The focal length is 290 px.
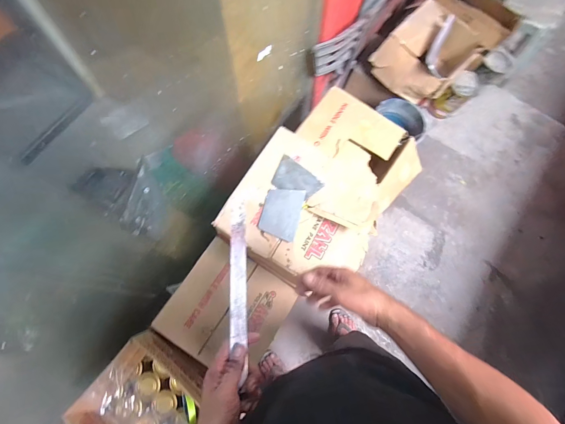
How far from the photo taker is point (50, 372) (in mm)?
938

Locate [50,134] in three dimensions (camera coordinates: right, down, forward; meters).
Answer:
(-0.973, -0.327, 1.216)

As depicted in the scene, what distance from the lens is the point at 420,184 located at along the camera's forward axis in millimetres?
1549

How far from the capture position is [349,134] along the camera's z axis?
3.306ft

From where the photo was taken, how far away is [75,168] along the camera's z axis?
133.1 centimetres

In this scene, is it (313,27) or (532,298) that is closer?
(313,27)

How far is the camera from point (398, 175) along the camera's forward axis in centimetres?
105.3

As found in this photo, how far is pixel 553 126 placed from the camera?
163.3 cm

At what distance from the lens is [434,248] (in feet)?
4.834

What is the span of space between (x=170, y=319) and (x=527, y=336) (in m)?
1.555

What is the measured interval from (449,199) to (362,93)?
2.371 feet

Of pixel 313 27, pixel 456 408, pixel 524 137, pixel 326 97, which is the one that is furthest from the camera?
pixel 524 137

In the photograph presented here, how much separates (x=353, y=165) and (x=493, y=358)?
45.32 inches

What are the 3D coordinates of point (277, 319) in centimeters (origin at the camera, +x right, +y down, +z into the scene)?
(-1.7, 34.4, 92.8)

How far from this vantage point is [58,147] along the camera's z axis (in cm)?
125.6

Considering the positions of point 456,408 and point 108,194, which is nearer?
point 456,408

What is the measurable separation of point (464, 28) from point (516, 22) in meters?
0.234

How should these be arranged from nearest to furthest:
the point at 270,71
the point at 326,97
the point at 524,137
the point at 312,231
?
the point at 312,231
the point at 270,71
the point at 326,97
the point at 524,137

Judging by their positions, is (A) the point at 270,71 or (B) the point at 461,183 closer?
(A) the point at 270,71

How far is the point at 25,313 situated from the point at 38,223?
1.020ft

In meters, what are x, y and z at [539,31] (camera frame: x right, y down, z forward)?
(1.311, -0.922, 1.480)

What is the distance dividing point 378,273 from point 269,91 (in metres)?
0.982

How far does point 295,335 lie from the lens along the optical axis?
51.17 inches
